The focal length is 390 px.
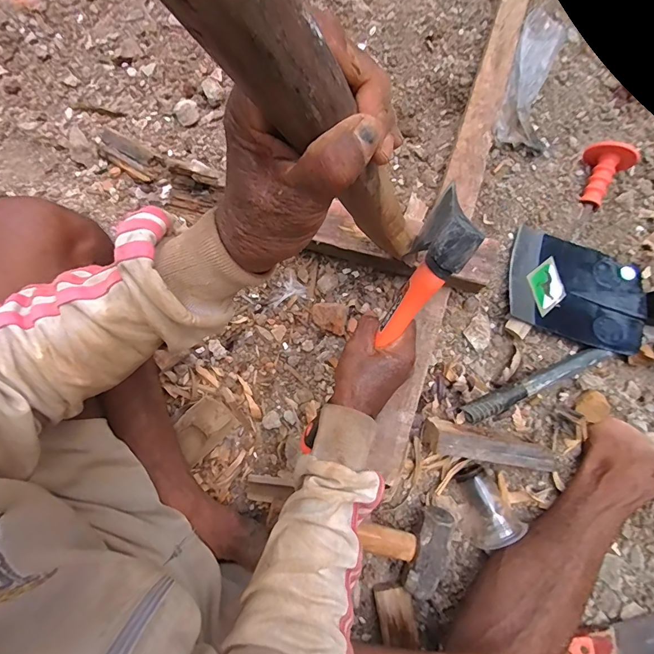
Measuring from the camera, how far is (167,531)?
1.454ft

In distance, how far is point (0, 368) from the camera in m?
0.266

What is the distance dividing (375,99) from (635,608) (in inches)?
28.23

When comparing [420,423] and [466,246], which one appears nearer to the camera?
[466,246]

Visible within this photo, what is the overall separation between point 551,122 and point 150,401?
780 mm

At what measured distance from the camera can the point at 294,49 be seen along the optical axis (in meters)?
0.138

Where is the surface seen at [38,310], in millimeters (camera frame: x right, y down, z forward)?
(-201, -11, 268)

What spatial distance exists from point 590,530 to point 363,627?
32.8cm

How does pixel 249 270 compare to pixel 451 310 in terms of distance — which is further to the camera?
pixel 451 310

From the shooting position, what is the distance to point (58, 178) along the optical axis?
62.5 cm

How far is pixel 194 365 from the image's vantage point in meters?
0.574

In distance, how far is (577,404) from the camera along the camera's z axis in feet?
1.921

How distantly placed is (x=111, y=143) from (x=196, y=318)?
1.668 feet

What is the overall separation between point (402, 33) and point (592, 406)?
68.5cm

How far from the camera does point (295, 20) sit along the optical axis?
0.134 metres

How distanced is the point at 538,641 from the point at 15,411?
21.94 inches

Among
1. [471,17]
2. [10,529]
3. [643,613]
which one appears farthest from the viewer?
[471,17]

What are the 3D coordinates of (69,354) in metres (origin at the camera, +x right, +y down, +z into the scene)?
(-0.181, 0.019, 0.271)

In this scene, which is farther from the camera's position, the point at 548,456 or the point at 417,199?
the point at 417,199

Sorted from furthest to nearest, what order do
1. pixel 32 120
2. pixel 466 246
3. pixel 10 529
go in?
pixel 32 120, pixel 466 246, pixel 10 529

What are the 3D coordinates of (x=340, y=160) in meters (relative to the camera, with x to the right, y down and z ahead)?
(0.006, -0.074, 0.176)

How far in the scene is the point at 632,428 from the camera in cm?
56.5

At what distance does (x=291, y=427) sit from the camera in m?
0.575
